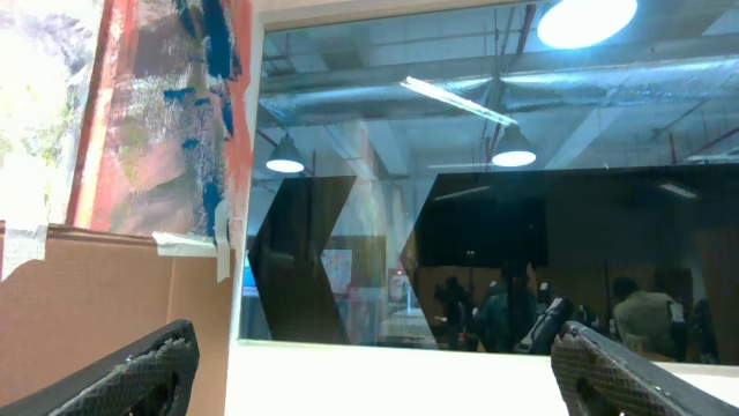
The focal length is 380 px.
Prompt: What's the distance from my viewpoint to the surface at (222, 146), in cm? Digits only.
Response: 89.3

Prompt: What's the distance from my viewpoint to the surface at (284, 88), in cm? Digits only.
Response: 103.1

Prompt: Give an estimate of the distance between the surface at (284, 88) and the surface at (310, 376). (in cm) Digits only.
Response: 74.6

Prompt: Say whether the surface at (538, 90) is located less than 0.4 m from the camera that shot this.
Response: No

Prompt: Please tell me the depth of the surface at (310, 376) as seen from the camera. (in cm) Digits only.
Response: 87.4

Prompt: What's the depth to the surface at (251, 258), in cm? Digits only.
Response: 97.3

